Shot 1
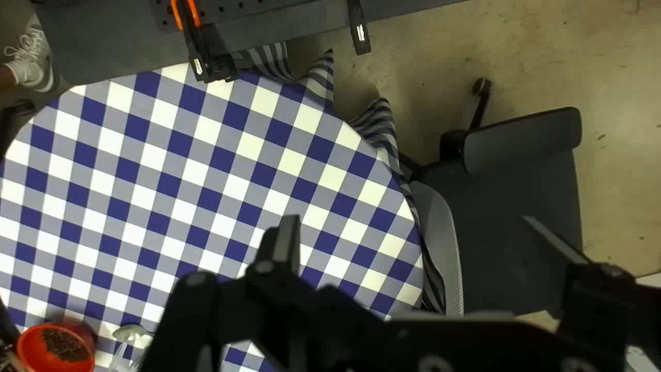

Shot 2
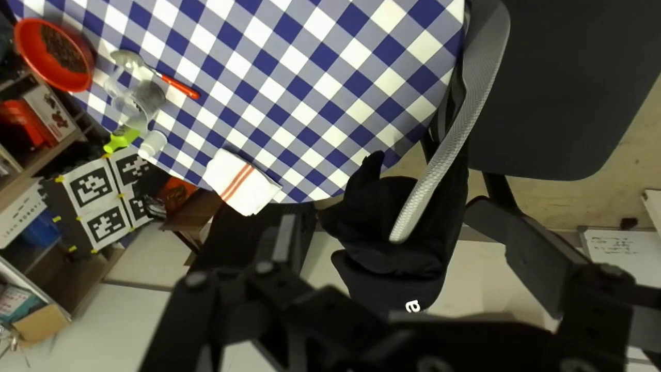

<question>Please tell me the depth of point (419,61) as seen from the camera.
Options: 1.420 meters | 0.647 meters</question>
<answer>0.647 meters</answer>
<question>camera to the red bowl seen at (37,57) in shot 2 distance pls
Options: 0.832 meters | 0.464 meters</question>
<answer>0.832 meters</answer>
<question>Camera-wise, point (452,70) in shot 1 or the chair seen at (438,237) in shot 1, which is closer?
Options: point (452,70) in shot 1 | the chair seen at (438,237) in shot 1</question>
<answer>the chair seen at (438,237) in shot 1</answer>
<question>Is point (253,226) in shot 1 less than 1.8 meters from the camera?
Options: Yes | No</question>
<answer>Yes</answer>
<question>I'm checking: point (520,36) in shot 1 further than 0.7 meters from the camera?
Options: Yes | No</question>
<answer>Yes</answer>
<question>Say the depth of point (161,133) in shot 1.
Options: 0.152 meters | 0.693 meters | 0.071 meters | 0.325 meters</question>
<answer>0.693 meters</answer>
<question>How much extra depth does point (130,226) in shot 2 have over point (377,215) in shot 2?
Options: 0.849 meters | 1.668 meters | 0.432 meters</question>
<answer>1.668 meters</answer>
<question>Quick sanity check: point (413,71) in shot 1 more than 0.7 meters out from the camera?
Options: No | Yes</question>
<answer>Yes</answer>
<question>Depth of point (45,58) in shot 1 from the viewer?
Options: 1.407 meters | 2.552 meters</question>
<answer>1.407 meters</answer>
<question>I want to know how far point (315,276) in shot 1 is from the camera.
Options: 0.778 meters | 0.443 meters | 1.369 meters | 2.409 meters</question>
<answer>0.778 meters</answer>
